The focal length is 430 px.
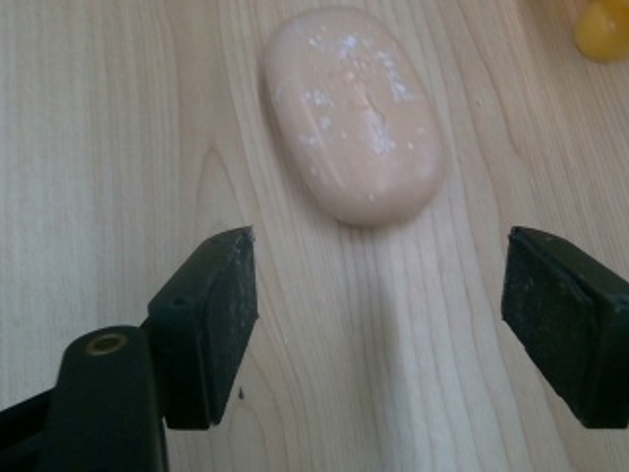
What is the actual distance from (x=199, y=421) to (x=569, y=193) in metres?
0.173

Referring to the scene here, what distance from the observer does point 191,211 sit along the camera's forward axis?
16.9 cm

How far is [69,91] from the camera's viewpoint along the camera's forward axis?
0.590 ft

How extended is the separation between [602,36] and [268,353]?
200 millimetres

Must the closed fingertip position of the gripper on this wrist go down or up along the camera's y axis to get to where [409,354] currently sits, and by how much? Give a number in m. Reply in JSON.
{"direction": "down", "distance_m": 0.038}

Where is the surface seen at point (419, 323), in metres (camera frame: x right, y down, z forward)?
(0.040, 0.033, 0.161)

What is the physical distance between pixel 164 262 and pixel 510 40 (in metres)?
0.183

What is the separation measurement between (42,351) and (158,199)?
66 mm

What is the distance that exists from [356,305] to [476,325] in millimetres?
47

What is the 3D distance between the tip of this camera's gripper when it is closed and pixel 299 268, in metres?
0.058

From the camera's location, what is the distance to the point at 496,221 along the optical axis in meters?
0.172

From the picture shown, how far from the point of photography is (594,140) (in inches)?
7.21

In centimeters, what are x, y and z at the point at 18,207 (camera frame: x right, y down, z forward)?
(-11.0, -1.1, 16.7)

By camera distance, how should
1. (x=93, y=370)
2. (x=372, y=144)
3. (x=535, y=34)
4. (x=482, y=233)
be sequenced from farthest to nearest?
(x=535, y=34), (x=482, y=233), (x=372, y=144), (x=93, y=370)

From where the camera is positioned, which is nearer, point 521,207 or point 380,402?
point 380,402

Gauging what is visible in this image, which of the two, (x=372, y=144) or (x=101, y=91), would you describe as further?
(x=101, y=91)

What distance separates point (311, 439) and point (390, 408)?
30mm

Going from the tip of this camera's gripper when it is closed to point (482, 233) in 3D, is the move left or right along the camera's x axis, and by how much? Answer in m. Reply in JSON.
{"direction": "right", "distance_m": 0.051}

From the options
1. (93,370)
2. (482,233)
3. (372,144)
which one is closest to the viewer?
(93,370)

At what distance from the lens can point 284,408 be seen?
0.499ft

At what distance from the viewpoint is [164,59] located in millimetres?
185

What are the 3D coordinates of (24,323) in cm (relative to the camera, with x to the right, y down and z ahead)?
(-10.1, 3.1, 15.7)

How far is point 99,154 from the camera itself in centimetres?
17.3

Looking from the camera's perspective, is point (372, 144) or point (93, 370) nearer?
point (93, 370)

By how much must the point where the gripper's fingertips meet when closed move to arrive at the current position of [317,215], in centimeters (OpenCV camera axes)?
(-1.6, -1.5, 5.9)

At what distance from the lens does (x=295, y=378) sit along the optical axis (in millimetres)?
155

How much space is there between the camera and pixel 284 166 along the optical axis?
0.573ft
